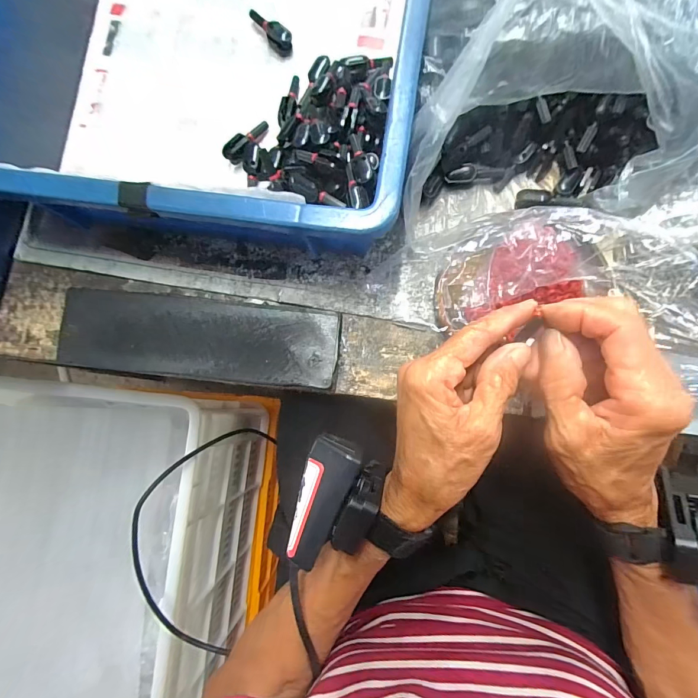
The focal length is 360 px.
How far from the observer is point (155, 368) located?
274mm

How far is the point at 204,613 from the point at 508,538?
1.257 feet

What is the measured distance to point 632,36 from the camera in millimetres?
195

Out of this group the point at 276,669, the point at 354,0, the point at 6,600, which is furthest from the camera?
the point at 6,600

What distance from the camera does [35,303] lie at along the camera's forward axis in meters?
0.30

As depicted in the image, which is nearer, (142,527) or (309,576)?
(309,576)

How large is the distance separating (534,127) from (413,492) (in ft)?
0.86

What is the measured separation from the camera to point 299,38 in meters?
0.31

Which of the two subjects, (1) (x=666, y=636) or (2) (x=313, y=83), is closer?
(1) (x=666, y=636)

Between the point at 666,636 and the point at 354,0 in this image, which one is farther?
the point at 354,0

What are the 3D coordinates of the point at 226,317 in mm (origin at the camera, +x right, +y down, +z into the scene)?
(-91, -21, 273)

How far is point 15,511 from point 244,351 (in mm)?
363

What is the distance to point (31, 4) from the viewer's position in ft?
0.94

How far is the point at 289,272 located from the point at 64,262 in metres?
0.18

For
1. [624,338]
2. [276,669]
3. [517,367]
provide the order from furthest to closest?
[276,669], [517,367], [624,338]

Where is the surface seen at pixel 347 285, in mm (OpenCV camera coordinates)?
(-1, -47, 284)

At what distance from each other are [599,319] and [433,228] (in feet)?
0.47

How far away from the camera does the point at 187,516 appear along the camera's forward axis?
1.249 ft

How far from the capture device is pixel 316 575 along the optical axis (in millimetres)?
223

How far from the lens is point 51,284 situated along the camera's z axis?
0.993 ft

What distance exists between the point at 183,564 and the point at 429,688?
28.4 centimetres

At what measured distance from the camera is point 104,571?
1.447ft

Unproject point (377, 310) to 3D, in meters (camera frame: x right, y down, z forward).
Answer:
(0.021, -0.027, 0.277)
